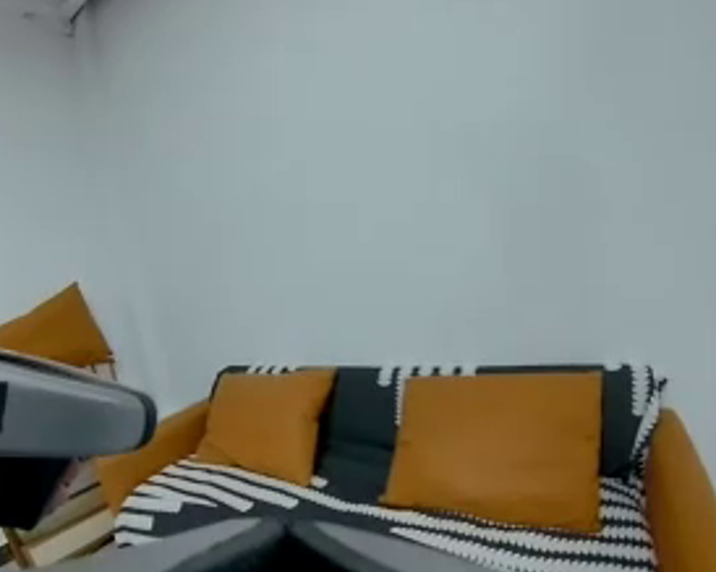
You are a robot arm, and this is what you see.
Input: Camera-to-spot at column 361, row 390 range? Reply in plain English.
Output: Measured from the camera, the spot at column 361, row 390 is 1.32 meters away.
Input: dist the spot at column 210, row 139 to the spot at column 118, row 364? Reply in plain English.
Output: A straight line from the spot at column 210, row 139 to the spot at column 118, row 364 would be 1.30 meters long.
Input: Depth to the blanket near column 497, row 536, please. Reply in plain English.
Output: The camera is separated from the blanket near column 497, row 536 by 0.79 meters.
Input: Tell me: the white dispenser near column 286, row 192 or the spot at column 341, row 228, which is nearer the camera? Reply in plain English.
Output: I can't see the white dispenser here.
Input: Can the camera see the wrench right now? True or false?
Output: False
